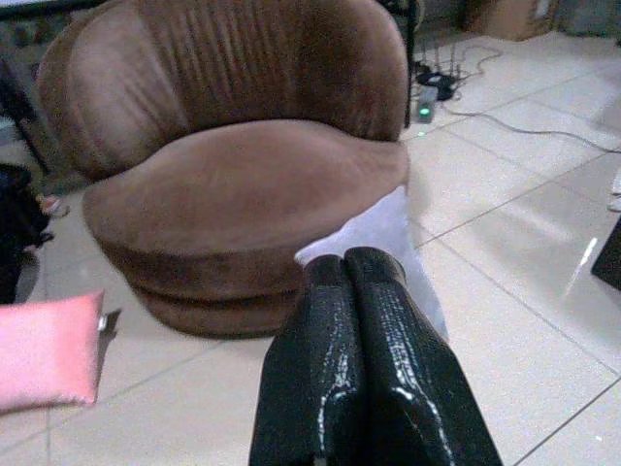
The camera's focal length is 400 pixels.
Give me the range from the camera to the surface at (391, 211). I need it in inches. 30.7 in
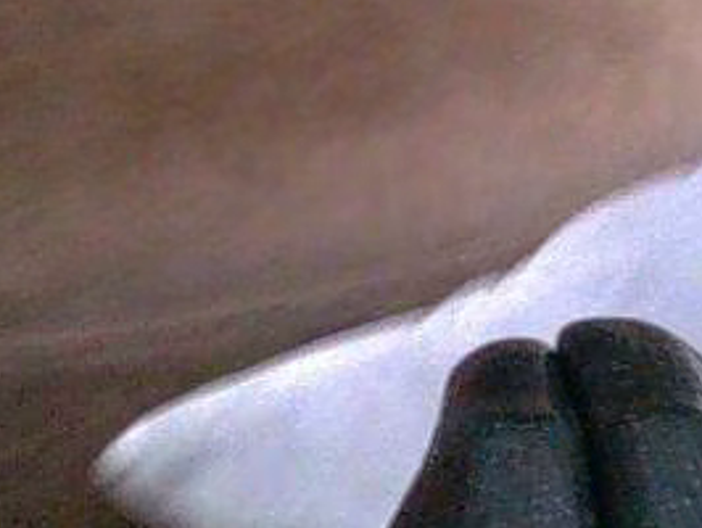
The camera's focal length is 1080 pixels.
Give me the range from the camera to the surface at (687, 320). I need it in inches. 9.1 in
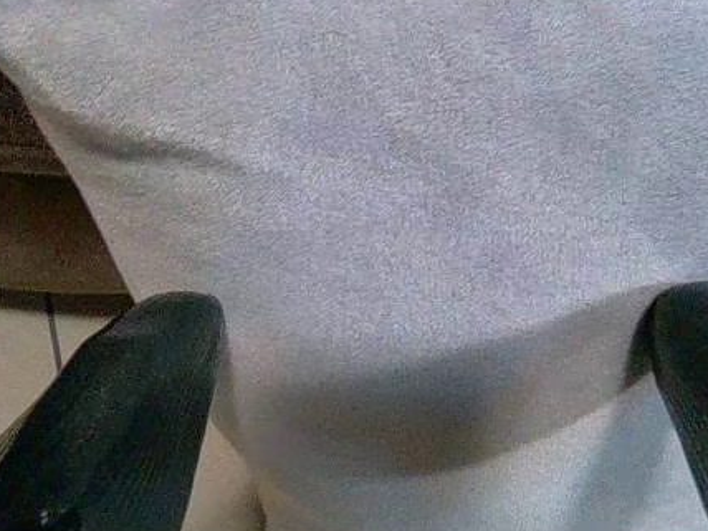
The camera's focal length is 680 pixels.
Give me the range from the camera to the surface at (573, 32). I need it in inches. 3.4 in
